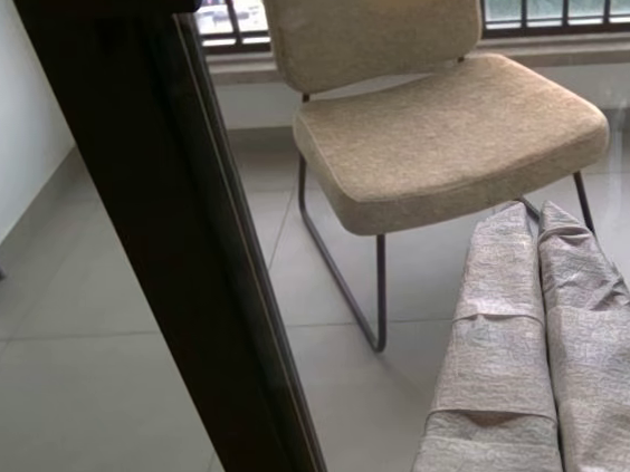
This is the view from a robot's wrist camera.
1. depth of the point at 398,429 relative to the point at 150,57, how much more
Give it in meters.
~0.91 m
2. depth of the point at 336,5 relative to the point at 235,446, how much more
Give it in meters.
~0.90 m
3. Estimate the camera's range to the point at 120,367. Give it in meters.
~1.77 m
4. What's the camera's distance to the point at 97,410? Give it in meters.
~1.69 m
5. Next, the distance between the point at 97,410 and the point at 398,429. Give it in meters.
~0.66 m
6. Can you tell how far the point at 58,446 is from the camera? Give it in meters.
~1.62 m
